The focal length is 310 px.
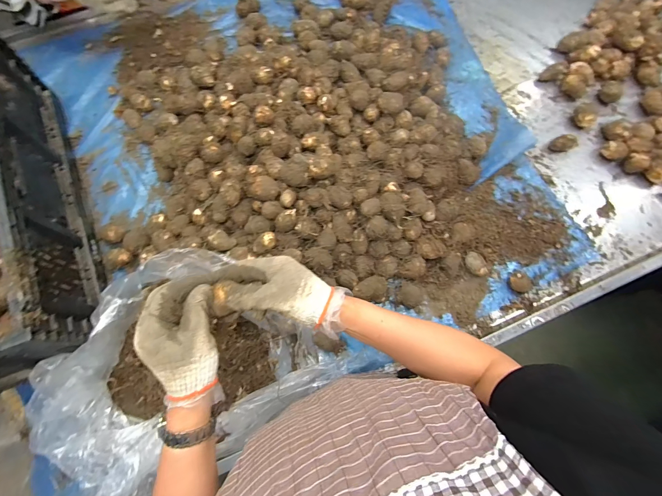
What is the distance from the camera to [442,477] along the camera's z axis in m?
0.216

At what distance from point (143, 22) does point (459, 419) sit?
1.024 meters

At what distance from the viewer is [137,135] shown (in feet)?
2.239

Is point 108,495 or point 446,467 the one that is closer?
point 446,467

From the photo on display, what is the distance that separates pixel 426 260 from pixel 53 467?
73.4 centimetres

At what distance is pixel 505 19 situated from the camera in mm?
762

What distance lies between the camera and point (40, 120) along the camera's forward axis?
62.9 cm

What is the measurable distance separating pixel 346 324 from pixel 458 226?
0.342 m

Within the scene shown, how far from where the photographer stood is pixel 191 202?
24.76 inches

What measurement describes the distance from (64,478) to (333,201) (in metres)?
0.641

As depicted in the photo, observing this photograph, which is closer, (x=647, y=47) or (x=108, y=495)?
(x=108, y=495)

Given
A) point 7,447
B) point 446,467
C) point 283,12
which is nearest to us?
point 446,467

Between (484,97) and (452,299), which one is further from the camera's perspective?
(484,97)

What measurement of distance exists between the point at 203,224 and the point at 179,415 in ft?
1.208

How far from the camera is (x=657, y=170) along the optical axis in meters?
0.613

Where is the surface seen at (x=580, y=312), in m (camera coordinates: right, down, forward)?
(0.932, 0.240, 1.167)

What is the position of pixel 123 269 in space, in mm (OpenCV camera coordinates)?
(-410, 43, 616)

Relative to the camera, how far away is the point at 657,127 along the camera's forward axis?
0.635 meters

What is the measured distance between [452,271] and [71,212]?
74.0cm

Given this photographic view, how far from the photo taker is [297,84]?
65.5cm

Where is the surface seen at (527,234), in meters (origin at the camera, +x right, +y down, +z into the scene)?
(0.385, -0.026, 0.613)

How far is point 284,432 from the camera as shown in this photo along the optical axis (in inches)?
12.53

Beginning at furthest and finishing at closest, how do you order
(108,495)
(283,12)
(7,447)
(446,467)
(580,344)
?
(580,344) > (283,12) > (7,447) > (108,495) > (446,467)
